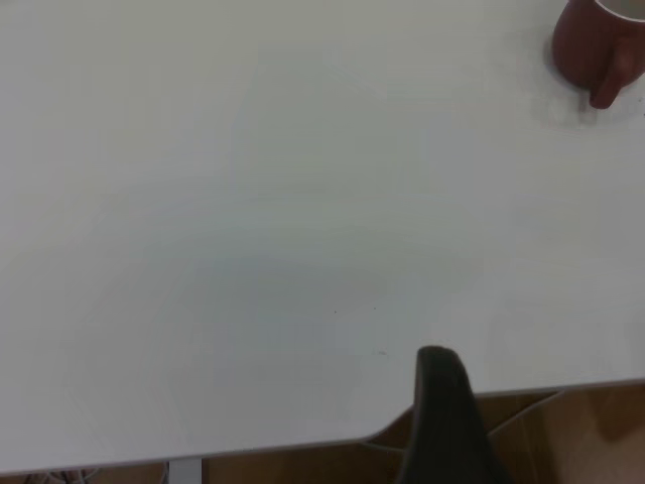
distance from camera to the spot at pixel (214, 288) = 0.494m
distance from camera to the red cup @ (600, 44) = 0.533m
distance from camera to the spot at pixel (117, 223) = 0.519m
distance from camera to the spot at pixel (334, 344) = 0.476m
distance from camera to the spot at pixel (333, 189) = 0.538m
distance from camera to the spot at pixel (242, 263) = 0.505m
